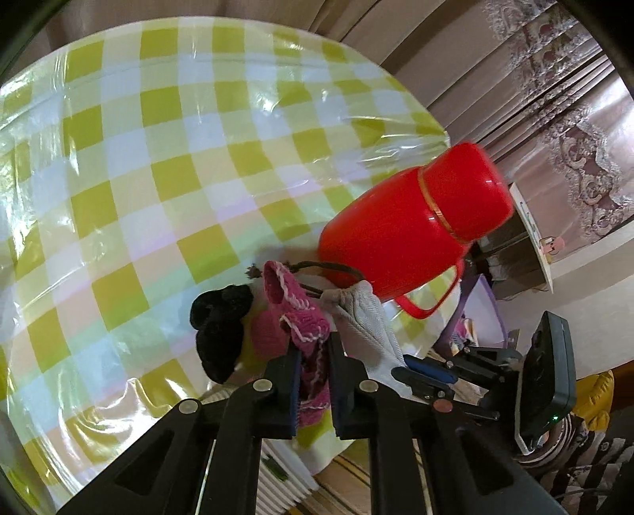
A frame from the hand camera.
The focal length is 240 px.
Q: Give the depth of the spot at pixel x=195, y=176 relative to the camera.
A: approximately 0.267 meters
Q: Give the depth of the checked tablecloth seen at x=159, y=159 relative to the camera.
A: approximately 0.235 meters
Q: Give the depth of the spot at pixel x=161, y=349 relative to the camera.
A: approximately 0.197 meters
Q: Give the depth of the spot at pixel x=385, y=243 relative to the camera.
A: approximately 0.228 meters
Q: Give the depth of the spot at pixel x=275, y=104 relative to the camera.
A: approximately 0.329 meters
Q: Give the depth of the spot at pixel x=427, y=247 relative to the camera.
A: approximately 0.205 meters
